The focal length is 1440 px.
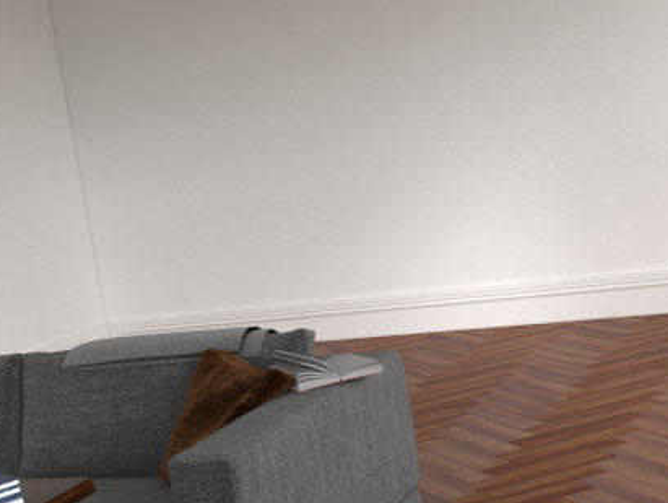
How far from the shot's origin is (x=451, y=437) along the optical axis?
19.9 ft

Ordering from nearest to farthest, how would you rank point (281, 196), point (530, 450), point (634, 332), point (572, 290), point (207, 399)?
point (207, 399) → point (530, 450) → point (634, 332) → point (572, 290) → point (281, 196)

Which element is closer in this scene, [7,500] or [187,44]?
[7,500]

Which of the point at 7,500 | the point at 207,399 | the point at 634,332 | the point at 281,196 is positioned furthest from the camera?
the point at 281,196

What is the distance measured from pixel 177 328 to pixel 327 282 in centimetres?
110

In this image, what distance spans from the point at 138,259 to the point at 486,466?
431cm

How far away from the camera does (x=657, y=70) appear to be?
26.0 feet

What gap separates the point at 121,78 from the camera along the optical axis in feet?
30.1

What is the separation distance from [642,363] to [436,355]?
132 cm

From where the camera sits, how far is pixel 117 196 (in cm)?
933

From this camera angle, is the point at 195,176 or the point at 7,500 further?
the point at 195,176

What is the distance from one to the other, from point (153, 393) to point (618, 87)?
4.19m

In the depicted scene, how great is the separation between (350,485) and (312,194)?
4.72 metres

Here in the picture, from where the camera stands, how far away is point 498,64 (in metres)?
8.24

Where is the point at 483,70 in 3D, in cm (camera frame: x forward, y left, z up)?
(827, -83, 101)

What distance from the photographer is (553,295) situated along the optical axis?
27.2 ft

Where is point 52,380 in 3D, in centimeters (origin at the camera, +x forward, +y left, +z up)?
(483, 95, -44)

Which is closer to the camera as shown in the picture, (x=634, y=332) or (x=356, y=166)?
(x=634, y=332)

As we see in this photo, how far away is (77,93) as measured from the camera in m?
9.33

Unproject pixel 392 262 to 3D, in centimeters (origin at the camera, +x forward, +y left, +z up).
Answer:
(867, -34, -7)

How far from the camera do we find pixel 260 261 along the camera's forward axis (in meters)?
9.01

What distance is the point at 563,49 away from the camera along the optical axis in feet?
26.5

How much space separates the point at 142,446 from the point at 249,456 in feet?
3.49
